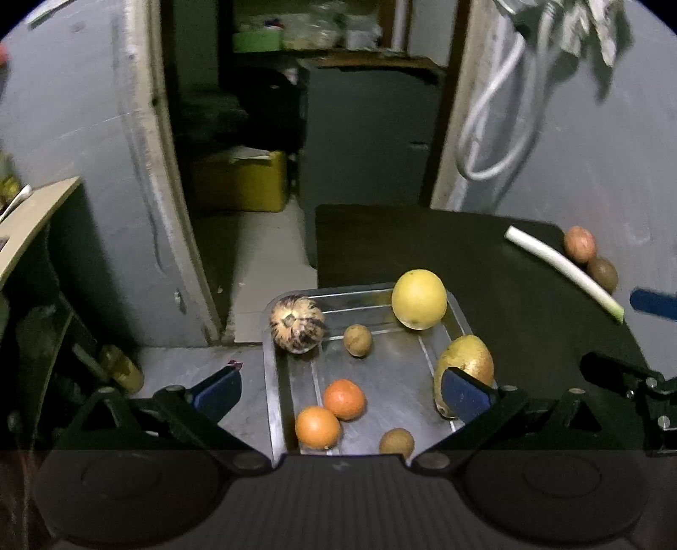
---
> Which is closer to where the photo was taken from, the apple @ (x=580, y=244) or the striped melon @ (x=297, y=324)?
The striped melon
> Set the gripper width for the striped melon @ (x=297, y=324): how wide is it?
About 0.050 metres
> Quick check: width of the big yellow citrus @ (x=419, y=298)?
About 0.057 metres
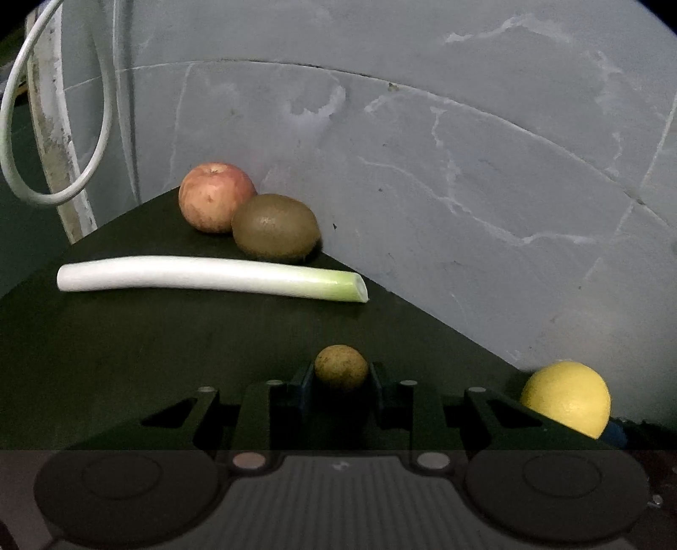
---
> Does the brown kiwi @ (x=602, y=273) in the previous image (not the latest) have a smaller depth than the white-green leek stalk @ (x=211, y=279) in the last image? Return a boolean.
False
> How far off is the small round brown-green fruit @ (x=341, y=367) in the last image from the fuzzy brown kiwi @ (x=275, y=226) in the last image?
About 0.111 metres
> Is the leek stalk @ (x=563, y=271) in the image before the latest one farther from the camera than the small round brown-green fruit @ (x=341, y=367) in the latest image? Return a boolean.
True
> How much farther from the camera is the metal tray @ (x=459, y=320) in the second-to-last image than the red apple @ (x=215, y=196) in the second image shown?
0.099 metres
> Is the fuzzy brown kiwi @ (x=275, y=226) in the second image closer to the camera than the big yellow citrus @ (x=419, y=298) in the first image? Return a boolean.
True
